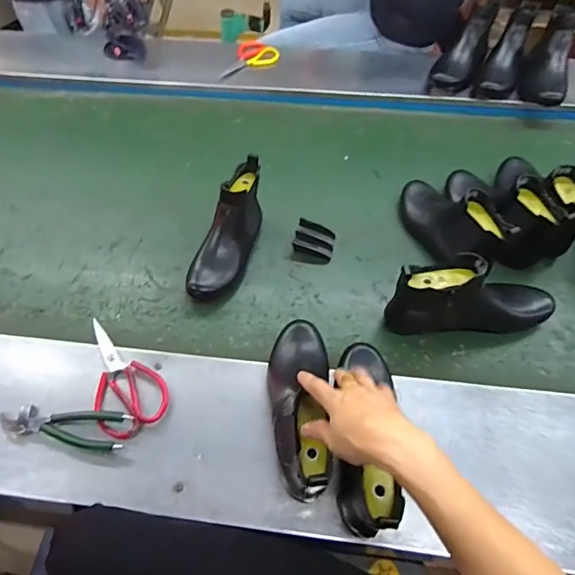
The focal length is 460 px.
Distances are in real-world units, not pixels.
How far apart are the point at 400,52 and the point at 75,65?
42.85 inches

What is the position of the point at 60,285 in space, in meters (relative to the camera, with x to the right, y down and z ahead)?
(-0.418, -0.004, 0.803)

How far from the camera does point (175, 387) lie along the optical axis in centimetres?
65.8

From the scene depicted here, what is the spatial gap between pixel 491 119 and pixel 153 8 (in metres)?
1.933

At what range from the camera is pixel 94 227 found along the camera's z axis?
0.888 m

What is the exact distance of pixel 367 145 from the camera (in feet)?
3.499

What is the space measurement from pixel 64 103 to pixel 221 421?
0.978m

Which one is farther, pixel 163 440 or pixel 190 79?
pixel 190 79

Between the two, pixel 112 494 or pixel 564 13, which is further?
pixel 564 13

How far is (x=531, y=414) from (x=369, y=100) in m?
0.853

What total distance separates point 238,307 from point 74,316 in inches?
11.27

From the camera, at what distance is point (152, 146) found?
107.4cm

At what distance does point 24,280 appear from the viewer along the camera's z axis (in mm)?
806

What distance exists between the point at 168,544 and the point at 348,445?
0.307 metres

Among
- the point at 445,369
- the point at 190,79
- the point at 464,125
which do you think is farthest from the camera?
the point at 190,79

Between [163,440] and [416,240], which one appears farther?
[416,240]

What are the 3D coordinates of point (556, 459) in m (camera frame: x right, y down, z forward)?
(0.359, 0.233, 0.648)

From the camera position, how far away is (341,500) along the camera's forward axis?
0.585 m

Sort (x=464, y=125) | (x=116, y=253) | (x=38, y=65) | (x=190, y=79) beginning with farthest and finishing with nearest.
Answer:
(x=38, y=65) → (x=190, y=79) → (x=464, y=125) → (x=116, y=253)

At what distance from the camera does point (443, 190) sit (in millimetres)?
980

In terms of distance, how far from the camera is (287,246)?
88.1 cm

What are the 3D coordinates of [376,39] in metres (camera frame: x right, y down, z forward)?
(0.243, -0.691, 1.309)

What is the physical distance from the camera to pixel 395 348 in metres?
0.762
